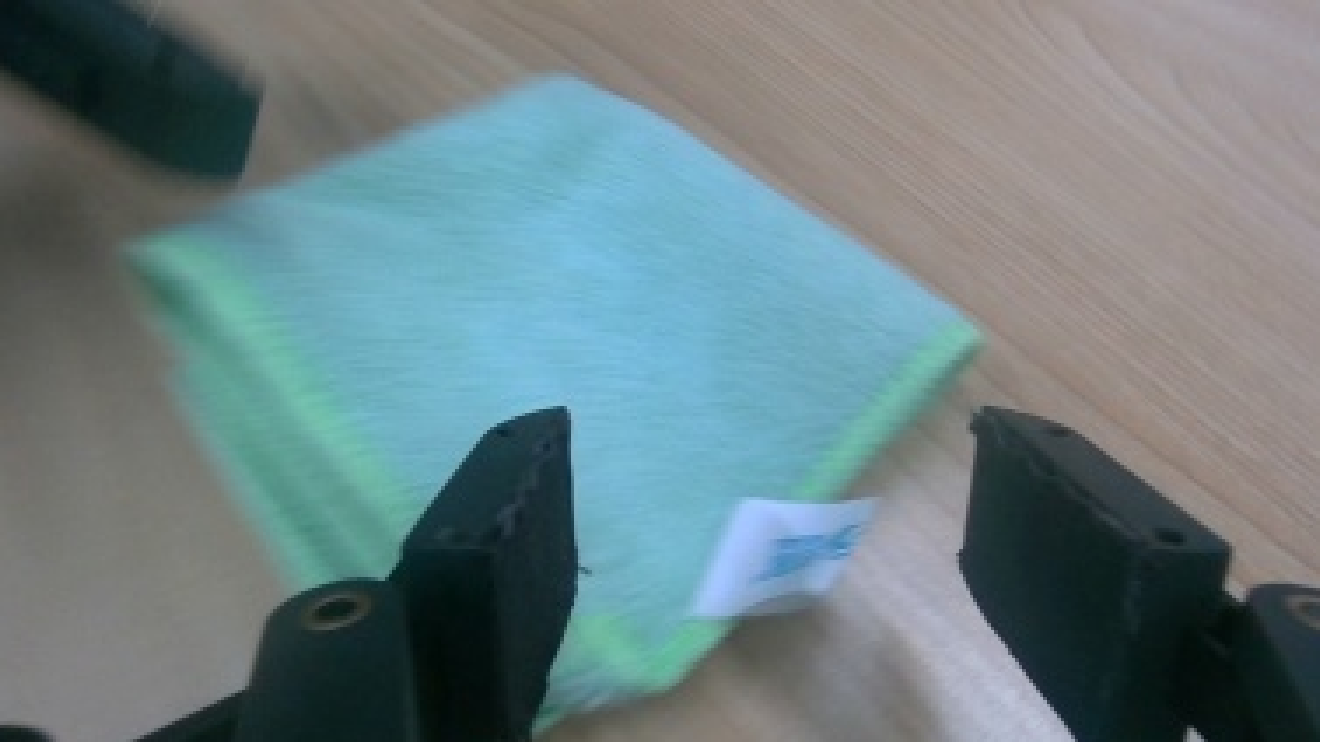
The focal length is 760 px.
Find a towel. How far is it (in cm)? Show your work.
Pixel: (533, 260)
Opposite edges: (297, 586), (693, 142)
Size in pixels = √((693 - 297)² + (586 - 142)²) = 595 px
Real size ≈ 13.7 cm
Distance from the camera = focal length × real size / size in pixels = 760 × 13.7 / 595 = 17.5 cm
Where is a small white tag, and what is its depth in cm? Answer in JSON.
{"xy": [786, 544], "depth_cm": 12.4}
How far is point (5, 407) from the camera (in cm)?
18.5
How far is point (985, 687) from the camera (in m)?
0.13
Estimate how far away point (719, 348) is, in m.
0.17
